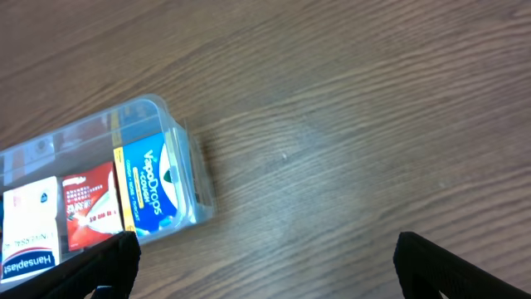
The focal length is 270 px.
With respect to the fingers, the container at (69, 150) is located on the left.
Depth-wise, along the approach, the container lies in front of the fingers by 20.5cm.
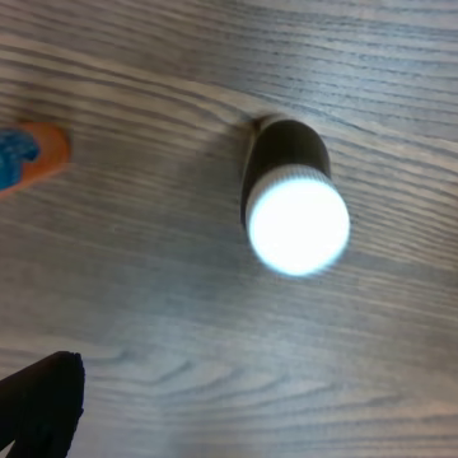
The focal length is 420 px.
Depth-wise, along the approach, the white cap lies in front of the fingers by 3.5cm.
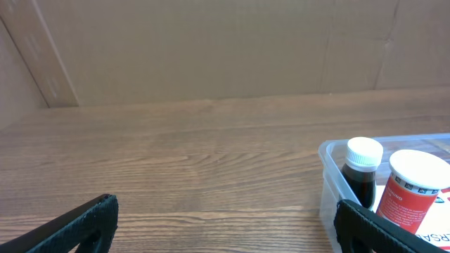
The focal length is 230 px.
Depth-wise, along the approach, the white cap at (364, 148) lies in front of the fingers by 10.7cm.
